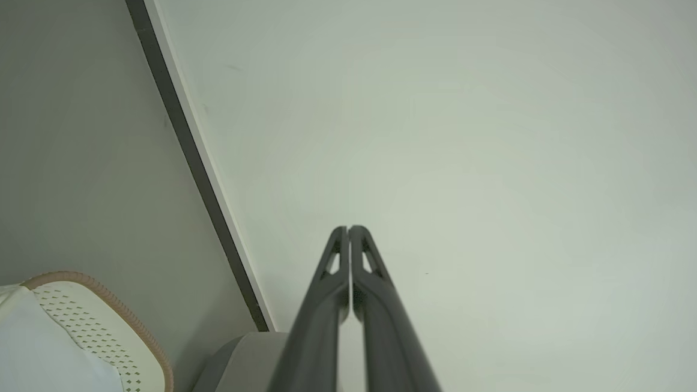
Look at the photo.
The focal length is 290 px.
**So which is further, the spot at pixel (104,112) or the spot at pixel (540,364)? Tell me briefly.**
The spot at pixel (540,364).

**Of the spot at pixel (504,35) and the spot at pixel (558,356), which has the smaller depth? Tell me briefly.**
The spot at pixel (504,35).

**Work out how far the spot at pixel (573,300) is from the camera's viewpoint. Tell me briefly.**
0.842 meters or so.

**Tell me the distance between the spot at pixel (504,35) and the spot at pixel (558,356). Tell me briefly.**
Around 1.013 meters.

